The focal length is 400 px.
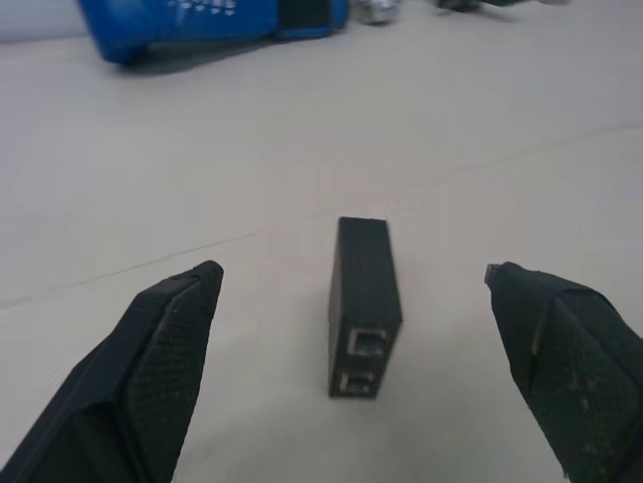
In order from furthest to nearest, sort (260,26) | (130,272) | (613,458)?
(260,26), (130,272), (613,458)

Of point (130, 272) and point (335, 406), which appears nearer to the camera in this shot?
point (335, 406)

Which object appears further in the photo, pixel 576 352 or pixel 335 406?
pixel 335 406

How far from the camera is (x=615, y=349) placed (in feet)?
0.199

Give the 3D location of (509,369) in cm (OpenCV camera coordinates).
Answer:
(4.3, 3.0, 9.1)

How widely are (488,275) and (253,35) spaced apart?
1.190 ft

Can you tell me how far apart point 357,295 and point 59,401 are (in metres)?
0.072

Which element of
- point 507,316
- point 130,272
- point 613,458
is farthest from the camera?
point 130,272

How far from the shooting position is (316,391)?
12.2cm

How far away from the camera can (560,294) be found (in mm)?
73

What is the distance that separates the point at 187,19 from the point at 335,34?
6.23 inches

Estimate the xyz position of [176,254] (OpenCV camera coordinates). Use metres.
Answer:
(-0.069, 0.006, 0.184)

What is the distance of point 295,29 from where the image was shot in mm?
397

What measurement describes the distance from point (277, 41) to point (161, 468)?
415mm

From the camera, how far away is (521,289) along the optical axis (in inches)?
3.27

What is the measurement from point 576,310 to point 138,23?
36.6 centimetres

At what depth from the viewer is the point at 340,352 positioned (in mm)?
112

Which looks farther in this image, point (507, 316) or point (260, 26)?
point (260, 26)

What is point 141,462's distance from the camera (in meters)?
0.062

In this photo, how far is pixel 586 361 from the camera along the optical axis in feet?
0.211

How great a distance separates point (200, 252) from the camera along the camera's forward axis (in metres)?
0.183

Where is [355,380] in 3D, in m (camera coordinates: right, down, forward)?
(0.009, 0.040, 0.114)
